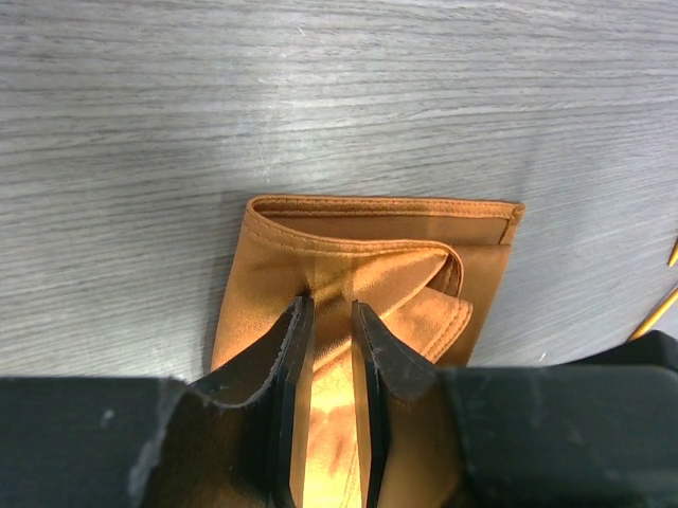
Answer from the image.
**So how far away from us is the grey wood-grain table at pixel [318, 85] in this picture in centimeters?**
It's roughly 12.7 cm from the lens.

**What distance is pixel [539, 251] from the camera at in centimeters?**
23.9 cm.

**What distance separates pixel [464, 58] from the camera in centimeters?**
I'd estimate 14.9 cm.

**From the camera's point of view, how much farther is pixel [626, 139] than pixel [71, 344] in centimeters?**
9.8 cm farther.

